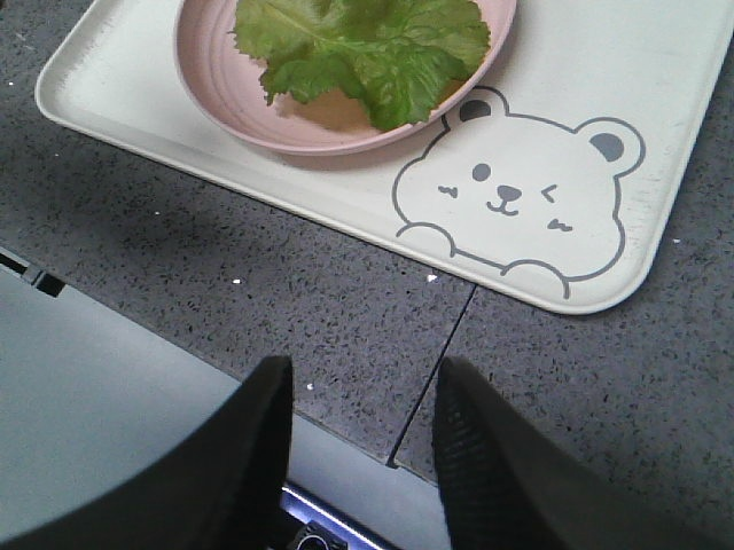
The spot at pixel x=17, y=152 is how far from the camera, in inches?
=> ~14in
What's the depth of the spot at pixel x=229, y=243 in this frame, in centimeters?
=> ~31cm
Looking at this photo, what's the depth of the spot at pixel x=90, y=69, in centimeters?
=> ~38cm
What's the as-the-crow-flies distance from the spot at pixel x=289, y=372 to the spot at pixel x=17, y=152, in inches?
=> ~14in
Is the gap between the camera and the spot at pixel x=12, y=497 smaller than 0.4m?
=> No
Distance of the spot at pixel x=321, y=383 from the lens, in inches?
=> ~10in
